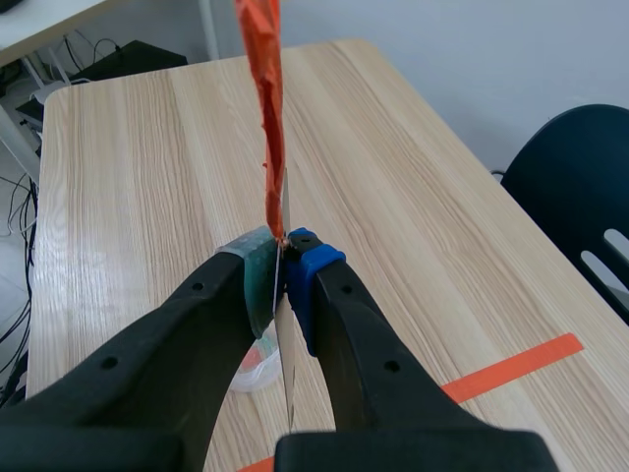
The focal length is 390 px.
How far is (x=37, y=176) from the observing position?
2.809ft

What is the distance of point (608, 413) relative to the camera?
0.362m

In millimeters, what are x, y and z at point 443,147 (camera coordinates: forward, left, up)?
(591, -189, 132)

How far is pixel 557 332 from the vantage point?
16.14 inches

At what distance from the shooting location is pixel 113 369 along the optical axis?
6.3 cm

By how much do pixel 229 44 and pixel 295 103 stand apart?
3.367 ft

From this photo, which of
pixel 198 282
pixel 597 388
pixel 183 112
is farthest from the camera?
pixel 183 112

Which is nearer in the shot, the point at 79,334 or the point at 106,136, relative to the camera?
the point at 79,334

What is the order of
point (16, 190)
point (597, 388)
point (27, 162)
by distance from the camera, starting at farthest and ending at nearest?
1. point (16, 190)
2. point (27, 162)
3. point (597, 388)

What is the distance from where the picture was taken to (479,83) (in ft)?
2.905

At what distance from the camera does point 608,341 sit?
0.404 m

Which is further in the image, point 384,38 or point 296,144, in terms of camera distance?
point 384,38

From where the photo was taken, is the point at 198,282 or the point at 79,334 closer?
the point at 198,282

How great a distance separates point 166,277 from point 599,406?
46.9 centimetres

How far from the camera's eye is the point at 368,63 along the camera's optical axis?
0.736 m

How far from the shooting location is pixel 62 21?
0.789 meters

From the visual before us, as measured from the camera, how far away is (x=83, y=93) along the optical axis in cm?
66.3

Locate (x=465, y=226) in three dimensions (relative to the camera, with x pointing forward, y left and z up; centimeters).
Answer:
(49.8, -18.7, 1.0)

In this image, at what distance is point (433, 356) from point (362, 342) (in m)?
0.356

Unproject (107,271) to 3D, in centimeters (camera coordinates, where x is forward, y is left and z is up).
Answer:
(44.9, 25.1, -4.5)

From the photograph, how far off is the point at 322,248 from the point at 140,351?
0.055 meters

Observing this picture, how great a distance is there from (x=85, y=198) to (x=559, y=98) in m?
0.884

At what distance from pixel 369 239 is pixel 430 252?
0.253 feet
